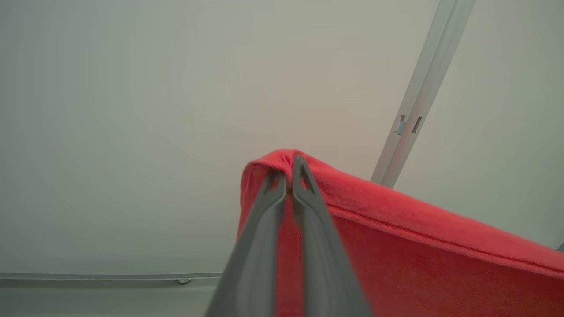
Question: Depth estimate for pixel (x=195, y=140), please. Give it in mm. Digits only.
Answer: 353

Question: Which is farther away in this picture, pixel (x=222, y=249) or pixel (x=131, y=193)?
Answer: pixel (x=222, y=249)

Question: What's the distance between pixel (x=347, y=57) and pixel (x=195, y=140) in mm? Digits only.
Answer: 277

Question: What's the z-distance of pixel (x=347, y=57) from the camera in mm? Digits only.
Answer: 333

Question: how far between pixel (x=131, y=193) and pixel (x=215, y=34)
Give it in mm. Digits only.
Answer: 306

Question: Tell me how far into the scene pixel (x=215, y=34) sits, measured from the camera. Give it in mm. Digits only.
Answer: 293

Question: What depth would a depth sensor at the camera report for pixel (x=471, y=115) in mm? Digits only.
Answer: 425

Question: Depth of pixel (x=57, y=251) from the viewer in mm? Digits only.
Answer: 403

